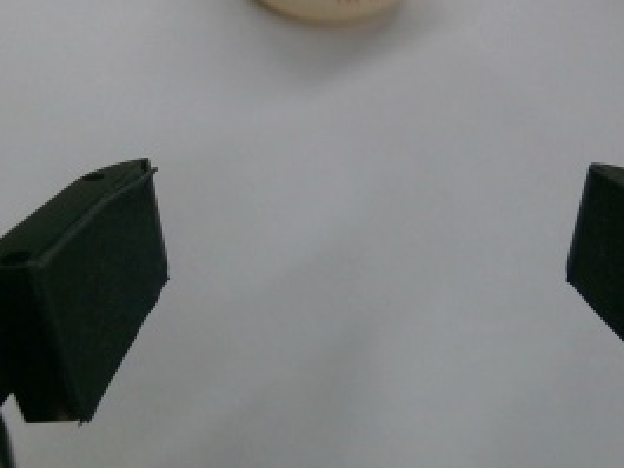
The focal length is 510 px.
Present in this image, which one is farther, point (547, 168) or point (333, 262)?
point (547, 168)

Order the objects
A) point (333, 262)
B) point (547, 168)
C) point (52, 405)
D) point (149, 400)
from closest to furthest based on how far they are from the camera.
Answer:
point (52, 405)
point (149, 400)
point (333, 262)
point (547, 168)

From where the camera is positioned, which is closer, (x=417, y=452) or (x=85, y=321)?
(x=85, y=321)

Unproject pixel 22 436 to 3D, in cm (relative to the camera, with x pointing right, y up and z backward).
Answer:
(-8.6, -6.0, -15.5)

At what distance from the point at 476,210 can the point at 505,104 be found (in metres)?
0.070

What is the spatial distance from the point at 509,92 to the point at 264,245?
155 mm

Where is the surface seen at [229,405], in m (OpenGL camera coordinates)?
(-0.026, -0.056, -0.166)

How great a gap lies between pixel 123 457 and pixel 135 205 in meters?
0.100

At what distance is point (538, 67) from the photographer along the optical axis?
0.889 feet

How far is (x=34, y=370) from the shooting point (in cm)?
7.2

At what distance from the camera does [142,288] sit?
94mm

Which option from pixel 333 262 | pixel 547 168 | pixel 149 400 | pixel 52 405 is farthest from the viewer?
pixel 547 168

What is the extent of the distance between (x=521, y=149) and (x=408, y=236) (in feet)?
0.262

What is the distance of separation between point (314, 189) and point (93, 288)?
14.2 centimetres

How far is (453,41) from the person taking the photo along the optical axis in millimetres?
273

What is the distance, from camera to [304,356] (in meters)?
0.177

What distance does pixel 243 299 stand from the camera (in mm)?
186

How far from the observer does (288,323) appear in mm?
183

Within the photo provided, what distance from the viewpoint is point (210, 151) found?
8.59 inches

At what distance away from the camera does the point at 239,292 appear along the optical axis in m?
0.187

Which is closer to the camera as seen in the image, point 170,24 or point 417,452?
point 417,452

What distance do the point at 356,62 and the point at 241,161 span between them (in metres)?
0.086

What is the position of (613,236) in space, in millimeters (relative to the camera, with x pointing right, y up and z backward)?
(53, 0, -87)
